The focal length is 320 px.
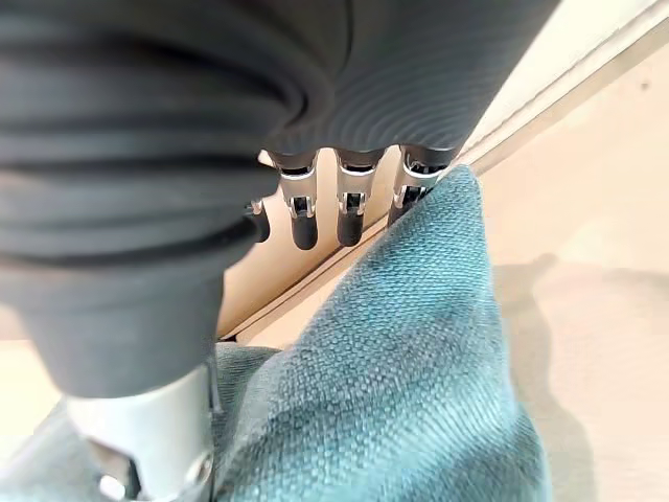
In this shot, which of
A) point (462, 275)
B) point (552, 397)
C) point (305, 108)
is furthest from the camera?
point (552, 397)

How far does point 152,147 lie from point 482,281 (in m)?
0.111

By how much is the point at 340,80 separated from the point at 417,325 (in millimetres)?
75

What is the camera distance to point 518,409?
0.369ft

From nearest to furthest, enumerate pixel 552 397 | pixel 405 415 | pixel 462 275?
pixel 405 415 → pixel 462 275 → pixel 552 397

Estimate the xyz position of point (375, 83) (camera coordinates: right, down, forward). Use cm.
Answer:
(1.0, -3.7, 6.5)

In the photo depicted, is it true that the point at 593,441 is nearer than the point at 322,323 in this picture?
No

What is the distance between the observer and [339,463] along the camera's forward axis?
0.081m

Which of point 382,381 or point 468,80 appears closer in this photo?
point 468,80

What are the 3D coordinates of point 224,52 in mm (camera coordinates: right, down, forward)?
(-14, -28, 42)

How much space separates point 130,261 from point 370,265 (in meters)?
0.076

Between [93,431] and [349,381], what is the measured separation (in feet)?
0.197

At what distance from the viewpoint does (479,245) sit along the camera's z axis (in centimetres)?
11.7

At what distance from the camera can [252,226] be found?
0.203ft

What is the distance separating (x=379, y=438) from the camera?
0.086m

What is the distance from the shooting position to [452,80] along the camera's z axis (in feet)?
0.227

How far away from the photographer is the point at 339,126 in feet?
0.250

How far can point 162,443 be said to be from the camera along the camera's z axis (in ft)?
0.210

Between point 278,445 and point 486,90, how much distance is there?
0.101m

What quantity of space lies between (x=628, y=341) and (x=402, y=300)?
114 mm

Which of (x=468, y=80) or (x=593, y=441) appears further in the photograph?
(x=593, y=441)

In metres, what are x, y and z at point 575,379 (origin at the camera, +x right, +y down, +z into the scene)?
(0.114, 0.052, 0.144)

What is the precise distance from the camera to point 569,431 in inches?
5.38
